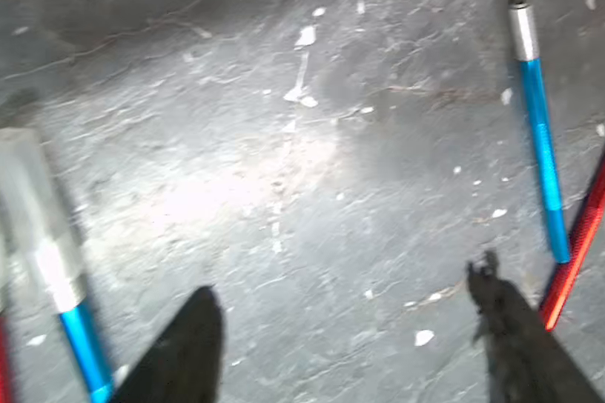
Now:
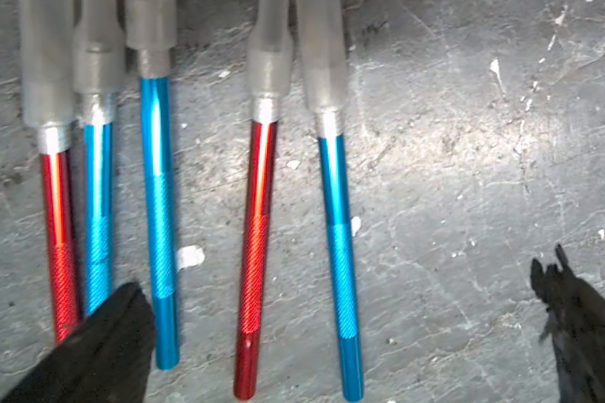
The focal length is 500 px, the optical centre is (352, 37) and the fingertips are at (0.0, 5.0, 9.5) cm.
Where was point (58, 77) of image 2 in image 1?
out of view
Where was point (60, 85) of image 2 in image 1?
out of view
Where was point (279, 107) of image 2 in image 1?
[1, 296]
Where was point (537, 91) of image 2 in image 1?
[283, 194]
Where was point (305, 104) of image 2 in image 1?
[33, 282]
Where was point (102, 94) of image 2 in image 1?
out of view
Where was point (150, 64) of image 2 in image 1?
out of view
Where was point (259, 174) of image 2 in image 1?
out of view
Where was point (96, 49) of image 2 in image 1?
out of view
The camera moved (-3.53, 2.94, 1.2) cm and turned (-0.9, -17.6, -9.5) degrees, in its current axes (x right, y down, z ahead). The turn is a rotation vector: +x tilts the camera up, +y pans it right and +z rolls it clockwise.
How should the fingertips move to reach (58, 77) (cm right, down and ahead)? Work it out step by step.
In image 1: out of view, so can't triangulate
Depth by eye ≈ 12.9 cm
Right of the camera = (x − centre x) × depth ÷ focal length = (58 − 352) × 12.9 ÷ 500 = -7.6 cm
Down from the camera = (y − centre y) × depth ÷ focal length = (77 − 37) × 12.9 ÷ 500 = 1.0 cm
From the fingertips = (right, down, depth) − fingertips = (-7.6, 1.0, 12.9) − (0.0, 5.0, 9.5) = (-7.6, -4.0, 3.4) cm
Between the fingers? no
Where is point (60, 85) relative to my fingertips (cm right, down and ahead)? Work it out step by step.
In image 1: out of view, so can't triangulate
Depth by eye ≈ 13.0 cm
Right of the camera = (x − centre x) × depth ÷ focal length = (60 − 352) × 13.0 ÷ 500 = -7.6 cm
Down from the camera = (y − centre y) × depth ÷ focal length = (85 − 37) × 13.0 ÷ 500 = 1.2 cm
From the fingertips = (right, down, depth) − fingertips = (-7.6, 1.2, 13.0) − (0.0, 5.0, 9.5) = (-7.6, -3.8, 3.5) cm
Between the fingers? no
